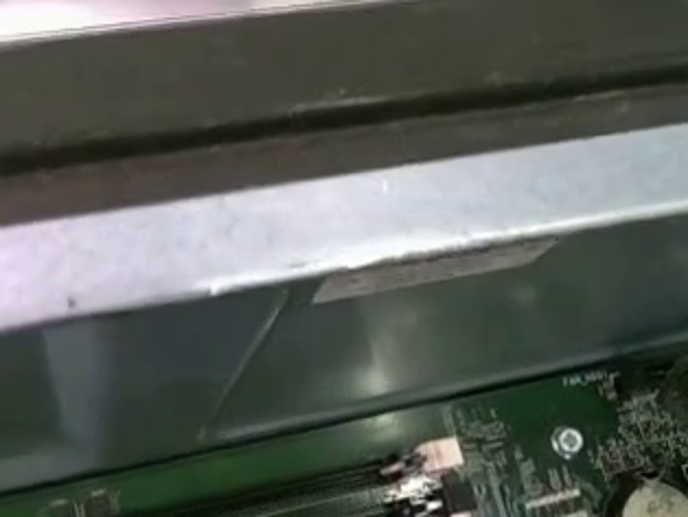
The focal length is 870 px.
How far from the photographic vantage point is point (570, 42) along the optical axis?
65mm

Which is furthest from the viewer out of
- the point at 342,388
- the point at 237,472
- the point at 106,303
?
the point at 237,472

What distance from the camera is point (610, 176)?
6.4 cm

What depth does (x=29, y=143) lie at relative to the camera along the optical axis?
2.04 inches

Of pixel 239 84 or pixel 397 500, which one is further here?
pixel 397 500

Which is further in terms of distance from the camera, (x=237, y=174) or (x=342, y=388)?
(x=342, y=388)

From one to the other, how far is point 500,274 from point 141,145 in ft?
0.23

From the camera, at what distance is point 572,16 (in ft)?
0.22

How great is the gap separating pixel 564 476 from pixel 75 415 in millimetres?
132

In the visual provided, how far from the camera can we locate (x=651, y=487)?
0.707ft

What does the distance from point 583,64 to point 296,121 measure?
0.071ft

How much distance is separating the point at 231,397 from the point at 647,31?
0.10 m

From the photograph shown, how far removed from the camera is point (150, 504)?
18.6 cm

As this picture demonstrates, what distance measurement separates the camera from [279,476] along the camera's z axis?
0.20 meters

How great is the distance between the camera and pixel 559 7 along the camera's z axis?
6.6 centimetres

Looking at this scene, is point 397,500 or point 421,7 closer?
point 421,7

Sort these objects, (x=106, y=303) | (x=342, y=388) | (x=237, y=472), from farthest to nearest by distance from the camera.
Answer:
(x=237, y=472) → (x=342, y=388) → (x=106, y=303)

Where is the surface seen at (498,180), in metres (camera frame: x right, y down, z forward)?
(0.010, -0.005, 0.061)

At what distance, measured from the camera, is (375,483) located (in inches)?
7.86

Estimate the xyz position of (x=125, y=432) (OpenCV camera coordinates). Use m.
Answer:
(-0.040, 0.032, 0.153)

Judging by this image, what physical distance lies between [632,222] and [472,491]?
13.8 centimetres

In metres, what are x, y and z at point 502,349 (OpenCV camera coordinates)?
(0.031, 0.018, 0.174)
